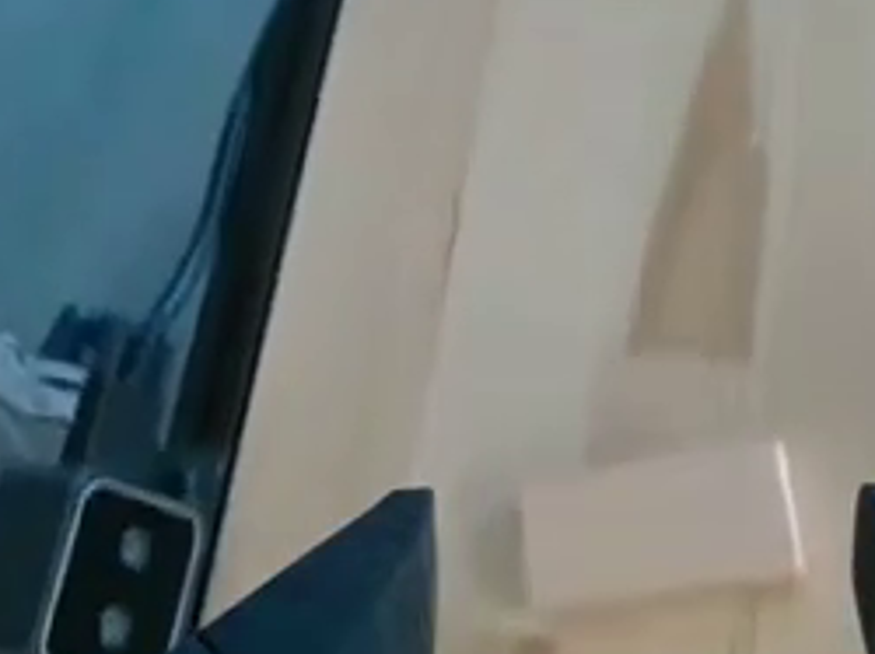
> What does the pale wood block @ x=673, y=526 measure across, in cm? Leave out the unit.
3.0
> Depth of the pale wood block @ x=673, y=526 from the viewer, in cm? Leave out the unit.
25.3
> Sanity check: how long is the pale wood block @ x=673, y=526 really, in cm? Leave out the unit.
6.0
